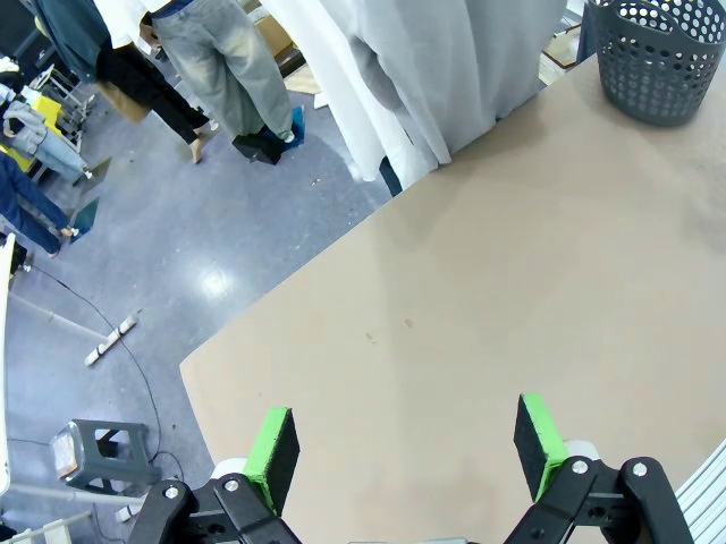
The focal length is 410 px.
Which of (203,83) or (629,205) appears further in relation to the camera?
(203,83)

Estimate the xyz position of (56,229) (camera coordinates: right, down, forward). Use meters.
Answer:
(-2.501, -0.384, 2.697)

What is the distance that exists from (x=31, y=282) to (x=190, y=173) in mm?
1977

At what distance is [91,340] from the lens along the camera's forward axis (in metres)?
1.980

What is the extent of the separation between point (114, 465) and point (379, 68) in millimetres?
1746

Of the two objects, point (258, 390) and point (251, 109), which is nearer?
point (258, 390)

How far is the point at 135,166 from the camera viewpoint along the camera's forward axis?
8.771ft

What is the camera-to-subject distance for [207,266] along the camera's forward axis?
1953mm

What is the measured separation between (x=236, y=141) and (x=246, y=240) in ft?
2.013

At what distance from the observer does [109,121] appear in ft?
10.845

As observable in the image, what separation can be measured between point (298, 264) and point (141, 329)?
989mm

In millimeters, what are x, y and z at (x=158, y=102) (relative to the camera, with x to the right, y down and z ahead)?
(-1184, -1017, 2048)

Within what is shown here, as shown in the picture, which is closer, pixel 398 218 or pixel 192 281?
pixel 398 218

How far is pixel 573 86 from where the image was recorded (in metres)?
0.606

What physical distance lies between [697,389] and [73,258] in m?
3.377

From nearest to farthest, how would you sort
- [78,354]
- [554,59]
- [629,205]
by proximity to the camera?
[629,205]
[554,59]
[78,354]

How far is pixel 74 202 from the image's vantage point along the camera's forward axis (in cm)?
290.9

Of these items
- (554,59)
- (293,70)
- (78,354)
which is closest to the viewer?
(554,59)

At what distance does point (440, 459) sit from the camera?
465mm

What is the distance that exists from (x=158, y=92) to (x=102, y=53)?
1.416ft

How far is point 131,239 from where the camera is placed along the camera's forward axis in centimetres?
231.3

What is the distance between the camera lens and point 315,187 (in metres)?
1.901

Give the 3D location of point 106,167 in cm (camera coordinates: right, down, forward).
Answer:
(-214.1, -91.8, 290.2)
